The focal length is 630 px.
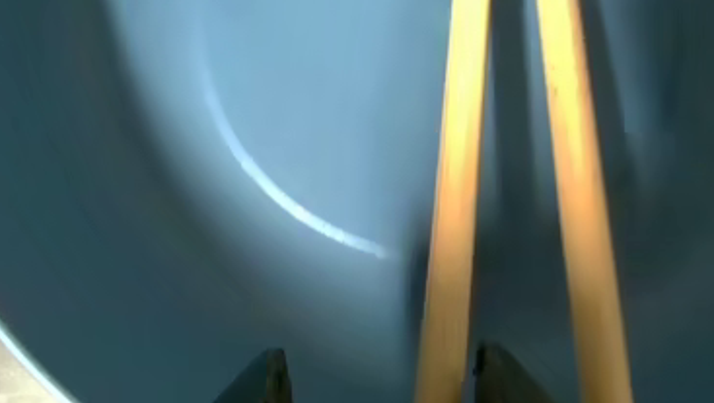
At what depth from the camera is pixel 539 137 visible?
0.146 m

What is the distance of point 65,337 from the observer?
109 mm

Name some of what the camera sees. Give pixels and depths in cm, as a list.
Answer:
- glossy round blue plate (142, 113): 14.5 cm

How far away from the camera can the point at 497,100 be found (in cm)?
14.7

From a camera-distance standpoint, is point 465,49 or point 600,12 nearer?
point 465,49

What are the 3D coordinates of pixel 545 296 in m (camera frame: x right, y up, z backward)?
(0.042, -0.021, -0.141)

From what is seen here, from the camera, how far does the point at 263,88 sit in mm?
150

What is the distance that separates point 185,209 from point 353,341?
1.90 inches

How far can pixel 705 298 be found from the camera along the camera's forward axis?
0.418ft

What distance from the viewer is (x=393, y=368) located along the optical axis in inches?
5.50

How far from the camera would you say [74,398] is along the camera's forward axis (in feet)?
0.340

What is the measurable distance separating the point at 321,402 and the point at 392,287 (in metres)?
0.031

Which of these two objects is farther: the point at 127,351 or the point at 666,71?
the point at 666,71

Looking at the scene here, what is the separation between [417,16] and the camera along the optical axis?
150 millimetres

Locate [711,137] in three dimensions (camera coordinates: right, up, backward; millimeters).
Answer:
(80, 15, -140)

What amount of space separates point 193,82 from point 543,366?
0.101 meters

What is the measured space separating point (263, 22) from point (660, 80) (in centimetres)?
9.5
